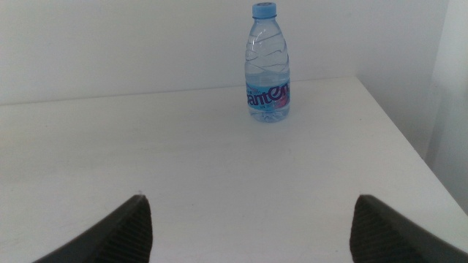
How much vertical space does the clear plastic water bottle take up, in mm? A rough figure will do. 159 millimetres
